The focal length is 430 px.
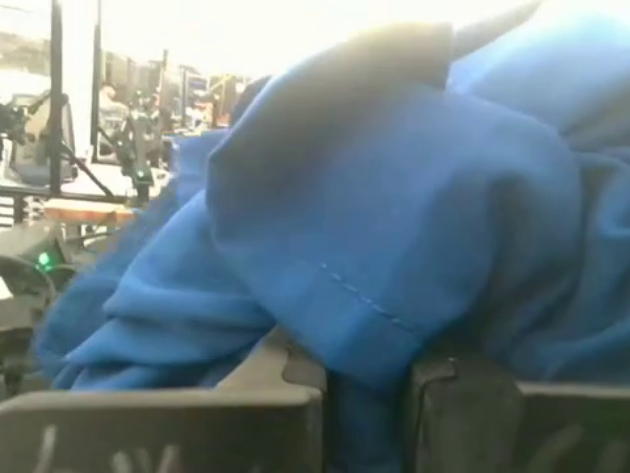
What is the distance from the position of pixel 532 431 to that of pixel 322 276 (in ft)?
0.158

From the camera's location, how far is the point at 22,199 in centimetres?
177.1

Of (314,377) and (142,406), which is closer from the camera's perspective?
(142,406)

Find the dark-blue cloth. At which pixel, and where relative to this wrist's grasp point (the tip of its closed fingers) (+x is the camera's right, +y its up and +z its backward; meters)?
(365,344), offset (0.001, 0.000, 0.038)

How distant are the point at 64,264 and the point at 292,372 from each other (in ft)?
1.501

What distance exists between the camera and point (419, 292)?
0.244ft

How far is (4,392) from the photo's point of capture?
369 mm

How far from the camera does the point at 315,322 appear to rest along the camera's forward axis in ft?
0.249

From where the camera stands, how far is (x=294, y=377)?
6.1 cm

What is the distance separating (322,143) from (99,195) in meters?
2.050

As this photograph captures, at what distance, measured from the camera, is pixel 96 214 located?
168.2cm

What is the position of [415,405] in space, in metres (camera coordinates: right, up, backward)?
(0.015, -0.026, -0.064)

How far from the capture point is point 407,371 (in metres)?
0.069

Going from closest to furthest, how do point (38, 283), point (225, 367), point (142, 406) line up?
point (142, 406)
point (225, 367)
point (38, 283)

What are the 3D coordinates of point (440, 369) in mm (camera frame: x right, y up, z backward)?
(19, -20, -64)

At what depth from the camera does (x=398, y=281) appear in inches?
2.94

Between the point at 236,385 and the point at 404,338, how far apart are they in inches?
1.14

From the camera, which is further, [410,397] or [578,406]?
[410,397]
